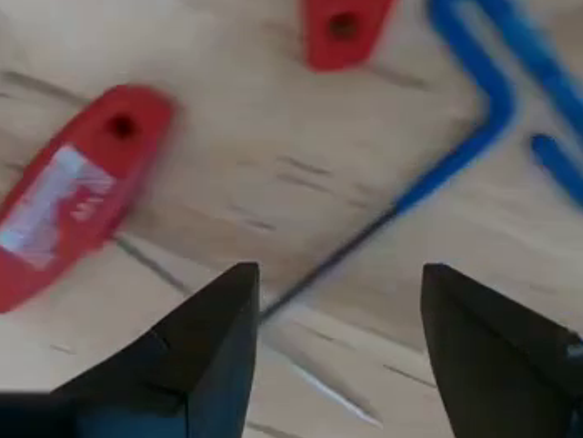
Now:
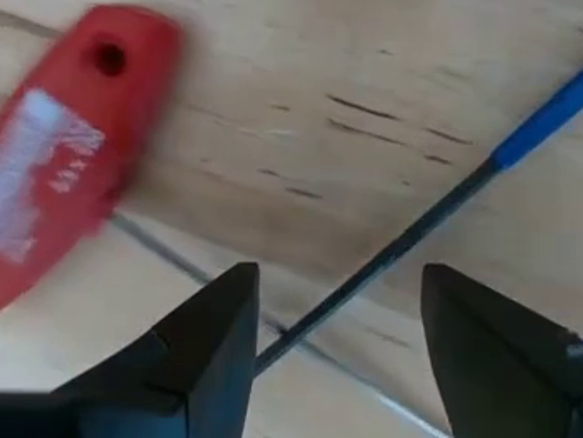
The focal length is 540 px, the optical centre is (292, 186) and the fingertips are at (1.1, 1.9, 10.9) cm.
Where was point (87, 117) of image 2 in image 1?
[103, 166]
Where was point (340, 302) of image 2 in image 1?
[283, 306]
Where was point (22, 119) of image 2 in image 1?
[55, 165]
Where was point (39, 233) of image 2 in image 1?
[58, 249]
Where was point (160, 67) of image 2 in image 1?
[159, 133]
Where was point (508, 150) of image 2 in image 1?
[407, 199]
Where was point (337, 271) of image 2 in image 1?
[281, 283]
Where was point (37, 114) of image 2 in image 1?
[66, 162]
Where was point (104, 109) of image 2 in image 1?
[116, 161]
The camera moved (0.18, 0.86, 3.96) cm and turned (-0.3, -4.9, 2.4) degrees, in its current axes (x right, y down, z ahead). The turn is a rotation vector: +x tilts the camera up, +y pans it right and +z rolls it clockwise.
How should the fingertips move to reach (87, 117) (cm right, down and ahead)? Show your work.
Same point in image 1: (103, 166)
Lens distortion: small
Without the rotation = (103, 166) rotated by (0.3, 4.9, -2.4) degrees = (153, 170)
Parallax in x = 153 - 87 = 66 px
Pixels from centre = 153 - 292 = -139 px
Depth = (focal length * move right - pixels from centre * move ahead) / parallax = (540 * 0.18 - (-139) * 3.96) / 66 = (97.2 - (-550.44)) / 66 = 647.64 / 66 = 9.8 cm
Right of the camera = (x - centre x) * depth / focal length = (87 - 292) * 9.8 / 540 = -3.7 cm
Down from the camera = (y - centre y) * depth / focal length = (117 - 186) * 9.8 / 540 = -1.3 cm
From the fingertips = (right, down, depth) - fingertips = (-3.7, -1.3, 9.8) - (1.1, 1.9, 10.9) = (-4.8, -3.2, -1.1) cm
If I closed now, would that point be between the fingertips? no
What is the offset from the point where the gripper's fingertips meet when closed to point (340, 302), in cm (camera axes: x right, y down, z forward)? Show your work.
Same point in image 1: (283, 306)
Lens distortion: small
Without the rotation = (283, 306) rotated by (0.3, 4.9, -2.4) degrees = (334, 303)
Parallax in x = 334 - 340 = -6 px, too small to triangulate
Depth by eye: about 11.8 cm
Right of the camera = (x - centre x) * depth / focal length = (340 - 292) * 11.8 / 540 = 1.0 cm
Down from the camera = (y - centre y) * depth / focal length = (302 - 186) * 11.8 / 540 = 2.5 cm
From the fingertips = (right, down, depth) - fingertips = (1.0, 2.5, 11.8) - (1.1, 1.9, 10.9) = (-0.1, 0.6, 0.9) cm
If I closed now, would that point be between the fingertips? maybe
